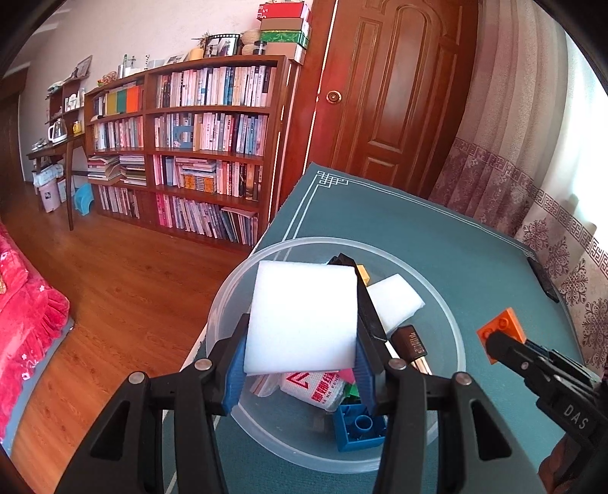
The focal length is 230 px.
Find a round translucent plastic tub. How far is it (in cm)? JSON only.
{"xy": [294, 429], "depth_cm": 13.2}
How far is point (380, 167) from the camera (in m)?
1.085
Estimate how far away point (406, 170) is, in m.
1.061
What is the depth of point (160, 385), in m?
0.066
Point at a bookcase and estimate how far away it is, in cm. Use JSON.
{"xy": [269, 158], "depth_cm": 100.7}
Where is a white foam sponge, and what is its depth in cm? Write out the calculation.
Position in the image: (303, 319)
Edges: (250, 317), (356, 324)
Size in the image = √((356 - 250)² + (324 - 317)²) = 106 px
Physical size ≈ 4.8 cm
Depth = focal length · physical size / size in the image = 230 · 4.8 / 106 = 10.4 cm
